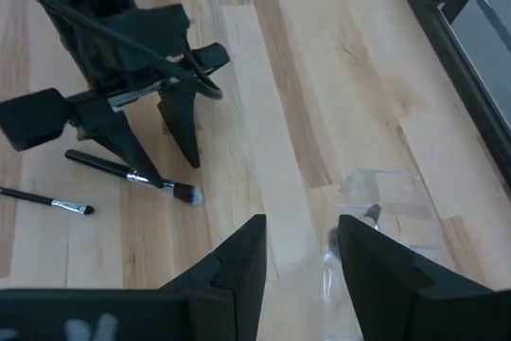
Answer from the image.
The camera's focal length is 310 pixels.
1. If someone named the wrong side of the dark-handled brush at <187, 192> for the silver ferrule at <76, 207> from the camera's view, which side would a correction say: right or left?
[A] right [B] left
B
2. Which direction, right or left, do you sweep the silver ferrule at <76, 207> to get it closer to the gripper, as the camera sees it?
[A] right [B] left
A
